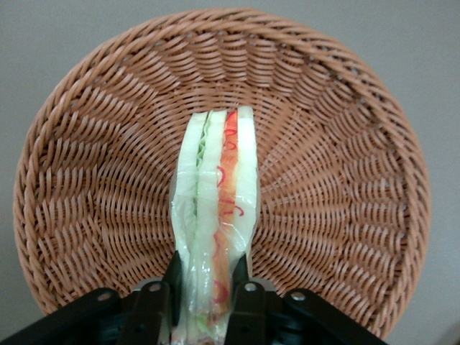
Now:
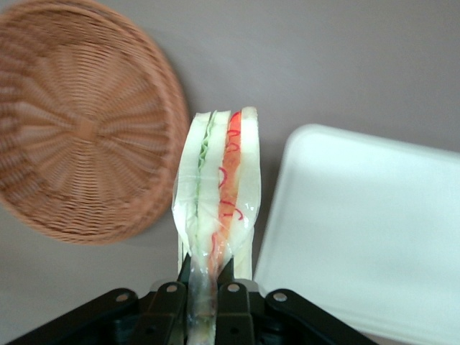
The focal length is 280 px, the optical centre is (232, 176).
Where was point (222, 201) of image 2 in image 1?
moved
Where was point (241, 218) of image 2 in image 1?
moved
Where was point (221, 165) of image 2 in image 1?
moved
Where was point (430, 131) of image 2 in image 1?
out of view
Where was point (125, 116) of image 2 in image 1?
[286, 218]
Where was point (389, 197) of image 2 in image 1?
out of view
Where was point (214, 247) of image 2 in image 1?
moved
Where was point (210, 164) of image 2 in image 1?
moved
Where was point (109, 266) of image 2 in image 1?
out of view
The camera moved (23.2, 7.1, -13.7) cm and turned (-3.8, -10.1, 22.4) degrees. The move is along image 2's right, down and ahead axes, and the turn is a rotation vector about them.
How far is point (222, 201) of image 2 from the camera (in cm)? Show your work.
Same point in image 1: it moved, so can't triangulate
Estimated depth ≈ 14.3 cm
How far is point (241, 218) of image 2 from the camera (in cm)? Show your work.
Same point in image 1: it moved, so can't triangulate
Estimated depth ≈ 14.0 cm
